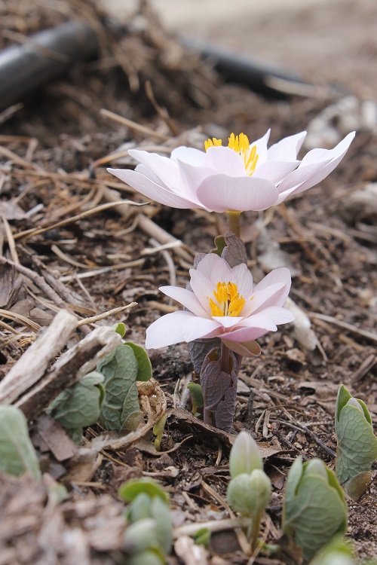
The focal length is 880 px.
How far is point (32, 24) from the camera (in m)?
0.406
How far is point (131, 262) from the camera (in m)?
0.265
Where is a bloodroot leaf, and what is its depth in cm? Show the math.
Position in the image: (218, 392)
Edge pixels: (213, 349), (225, 431)
Size in pixels = √((225 − 213)² + (431 − 349)²) = 83 px
Actual size ≈ 1.8 cm
Distance = focal length × actual size ÷ size in pixels = 880 × 1.8 ÷ 83 = 19.1 cm
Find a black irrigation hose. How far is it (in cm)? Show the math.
Position in the image: (244, 68)
Edge pixels: (181, 41), (303, 83)
Size in pixels = √((303 − 181)² + (83 − 41)²) = 129 px
Actual size ≈ 7.7 cm
Distance = focal length × actual size ÷ size in pixels = 880 × 7.7 ÷ 129 = 52.5 cm
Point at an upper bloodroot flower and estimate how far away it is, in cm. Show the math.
Position in the image: (232, 173)
Edge pixels: (112, 173), (341, 160)
Size in pixels = √((341 − 112)² + (173 − 160)²) = 229 px
Actual size ≈ 4.9 cm
Distance = focal length × actual size ÷ size in pixels = 880 × 4.9 ÷ 229 = 18.8 cm
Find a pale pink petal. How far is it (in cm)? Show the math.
Position in the image: (152, 189)
Edge pixels: (108, 169), (202, 207)
Size in pixels = √((202 − 108)² + (207 − 169)²) = 101 px
Actual size ≈ 2.2 cm
Distance = focal length × actual size ÷ size in pixels = 880 × 2.2 ÷ 101 = 19.2 cm
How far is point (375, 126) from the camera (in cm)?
43.1
